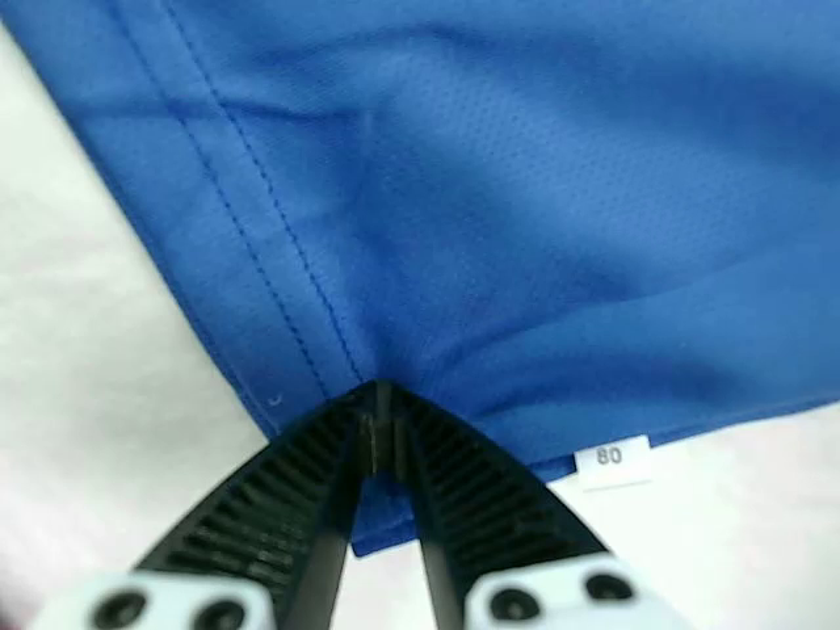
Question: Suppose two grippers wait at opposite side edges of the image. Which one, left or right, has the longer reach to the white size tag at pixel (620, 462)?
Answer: left

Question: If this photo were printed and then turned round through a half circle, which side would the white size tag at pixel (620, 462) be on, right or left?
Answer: left

